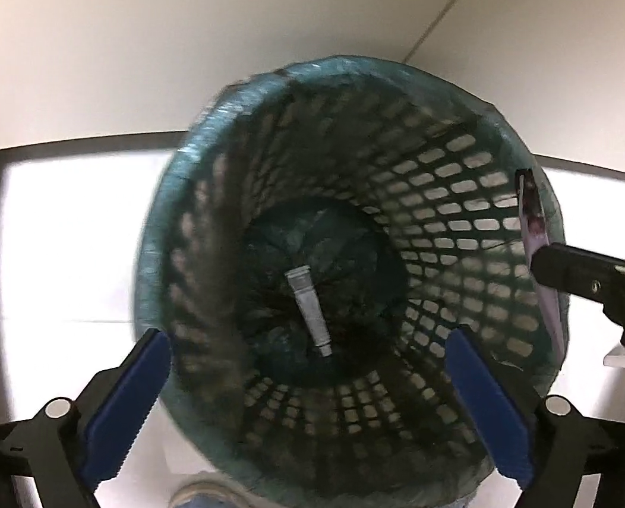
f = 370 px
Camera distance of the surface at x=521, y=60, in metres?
0.22 metres.
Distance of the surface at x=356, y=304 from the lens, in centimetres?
43 centimetres.
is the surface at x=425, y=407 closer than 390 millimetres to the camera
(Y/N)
Y.
